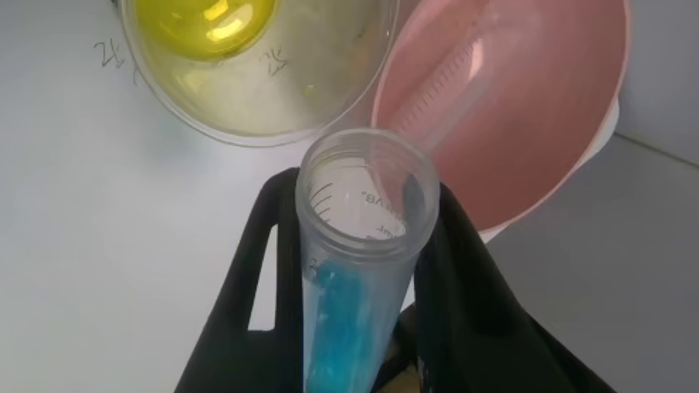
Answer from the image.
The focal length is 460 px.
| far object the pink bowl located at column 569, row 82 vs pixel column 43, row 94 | the pink bowl located at column 569, row 82 |
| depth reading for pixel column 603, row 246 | 427 millimetres |
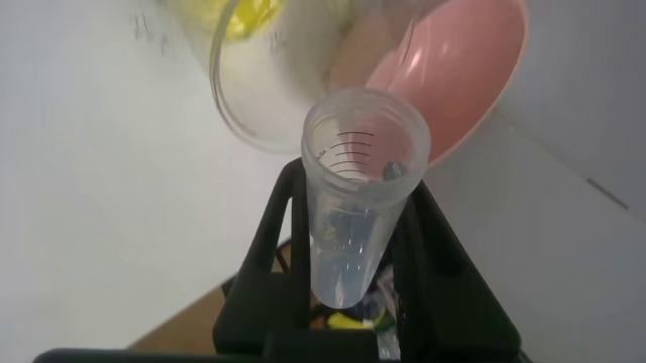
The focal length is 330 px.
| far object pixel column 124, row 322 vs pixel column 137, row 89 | pixel column 124, row 322 |
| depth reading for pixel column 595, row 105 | 284 millimetres |
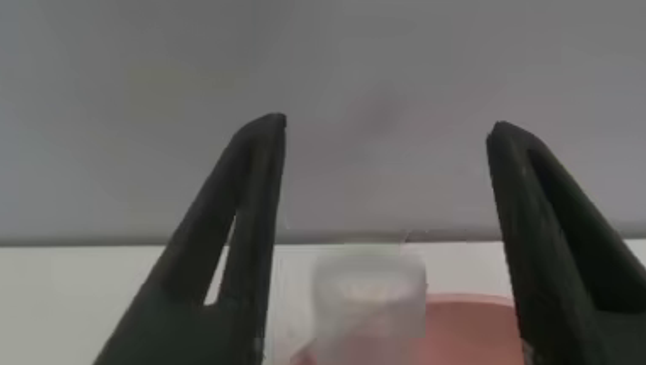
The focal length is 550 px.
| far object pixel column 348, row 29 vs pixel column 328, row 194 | pixel column 328, row 194 |
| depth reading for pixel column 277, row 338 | 240 millimetres |
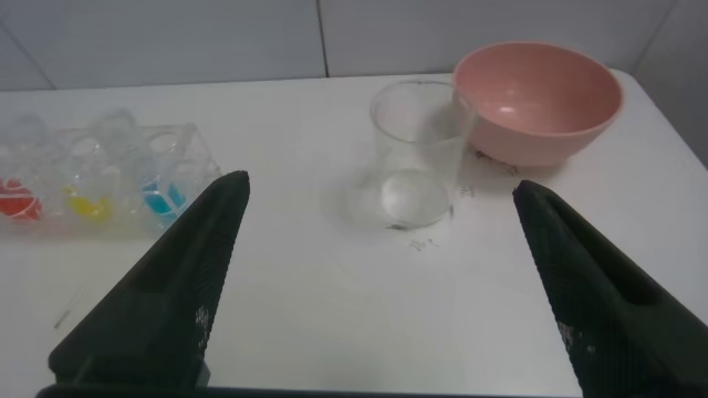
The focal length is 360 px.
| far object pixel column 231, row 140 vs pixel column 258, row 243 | pixel column 231, row 140 |
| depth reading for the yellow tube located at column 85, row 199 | 329 millimetres |
